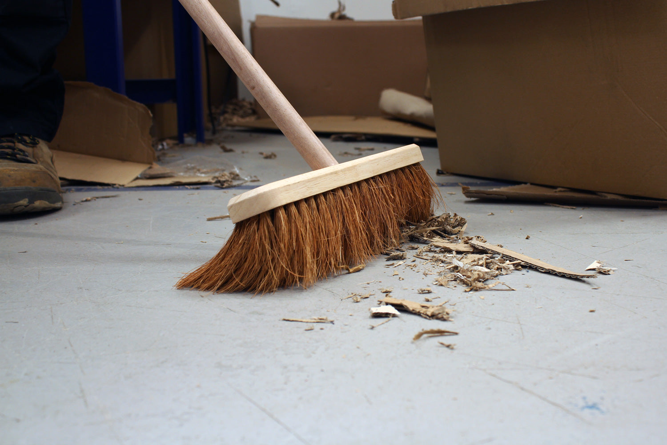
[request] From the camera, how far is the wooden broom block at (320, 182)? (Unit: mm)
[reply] The camera is 896 millimeters from the wooden broom block at (320, 182).
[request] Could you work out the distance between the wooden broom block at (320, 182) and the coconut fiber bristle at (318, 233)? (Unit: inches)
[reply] Straight line: 2.4 inches.
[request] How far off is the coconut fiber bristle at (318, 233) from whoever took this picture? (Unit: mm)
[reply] That's 888 millimeters.
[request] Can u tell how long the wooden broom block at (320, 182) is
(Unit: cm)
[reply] My estimate is 23.5 centimeters.
